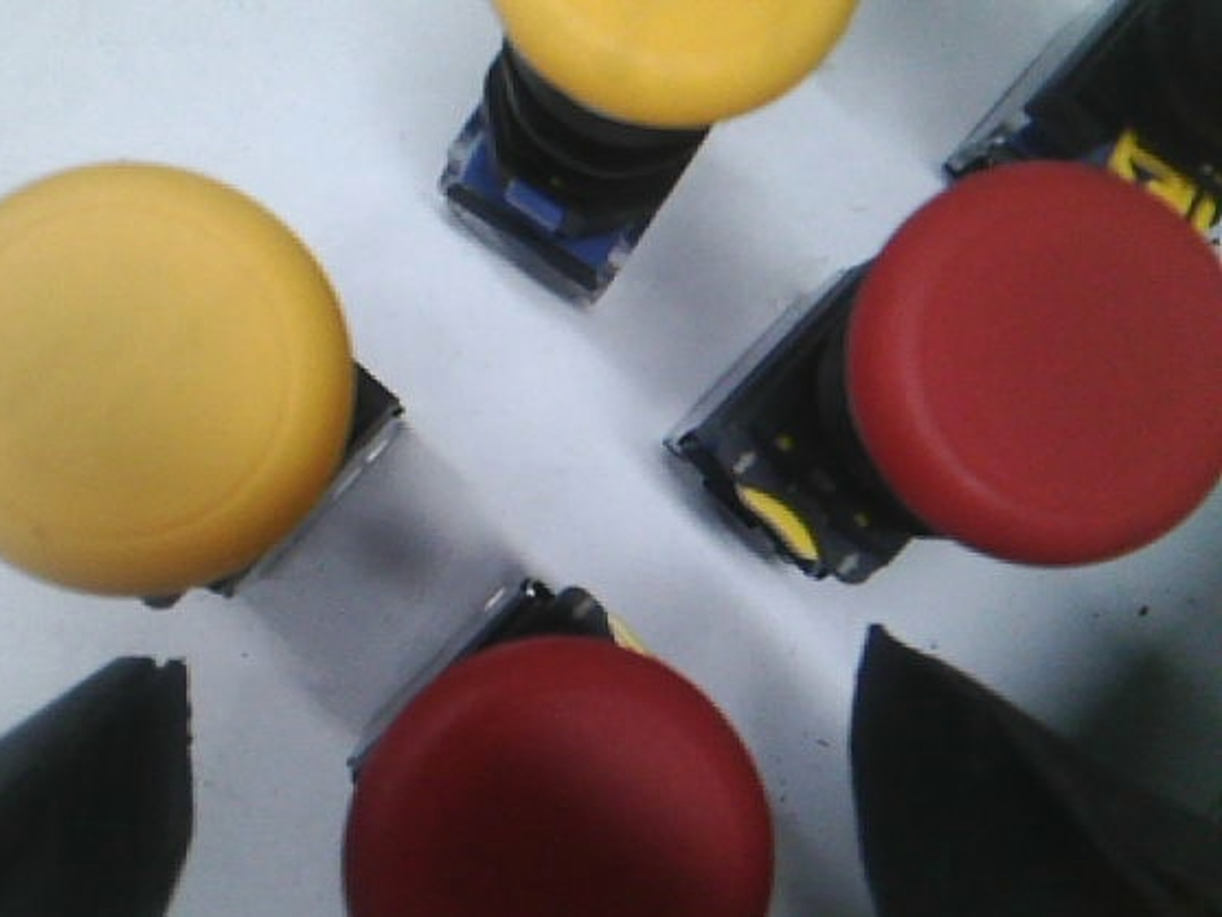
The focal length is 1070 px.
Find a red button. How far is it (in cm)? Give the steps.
Location: (560, 839)
Edge pixels: (345, 845), (771, 845)
Apparent size = 771 − 345 = 426 px
Actual size ≈ 3.8 cm
Distance from the camera = focal length × actual size / apparent size = 1070 × 3.8 / 426 = 9.5 cm
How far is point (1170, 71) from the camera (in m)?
0.136
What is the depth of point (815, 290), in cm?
17.7
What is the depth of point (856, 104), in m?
0.179
